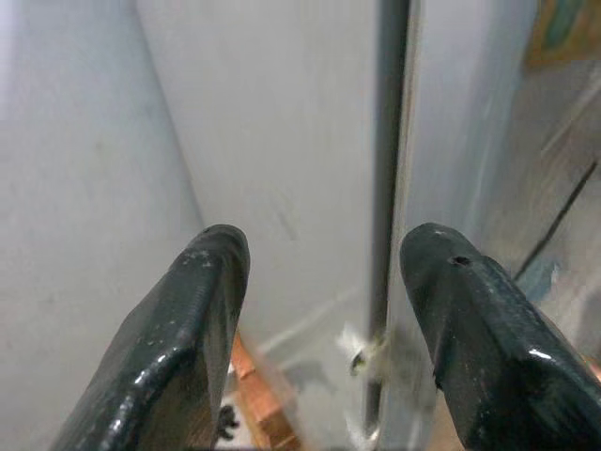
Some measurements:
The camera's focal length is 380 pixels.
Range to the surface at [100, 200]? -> 0.538 m
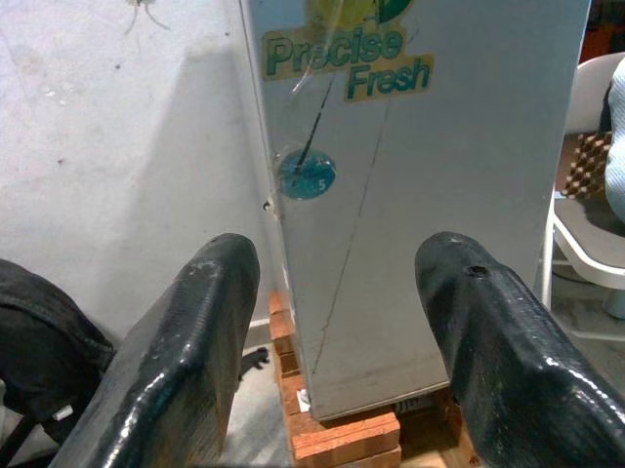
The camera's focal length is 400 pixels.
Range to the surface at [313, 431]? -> 0.750 m
